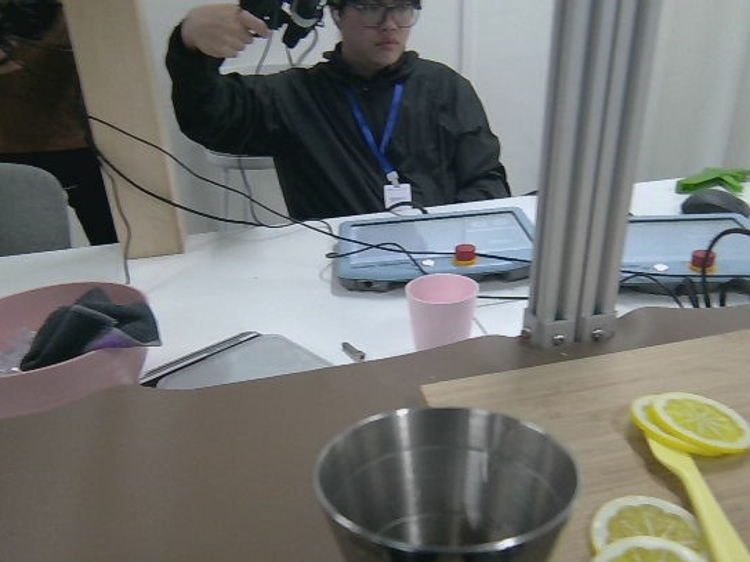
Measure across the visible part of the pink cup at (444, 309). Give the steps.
Physical size ≈ 6.8 cm
Edge pixels: (410, 315), (475, 304)
Size in the image = √((475 - 410)² + (315 - 304)²) = 66 px
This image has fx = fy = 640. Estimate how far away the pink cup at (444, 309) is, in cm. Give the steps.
Distance from the camera = focal length × physical size / size in the image = 640 × 6.8 / 66 = 65.9 cm
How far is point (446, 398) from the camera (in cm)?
42.7
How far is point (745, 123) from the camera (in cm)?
240.1
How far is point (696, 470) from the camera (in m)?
0.342
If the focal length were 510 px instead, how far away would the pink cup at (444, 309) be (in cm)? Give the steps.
Distance from the camera = focal length × physical size / size in the image = 510 × 6.8 / 66 = 52.5 cm
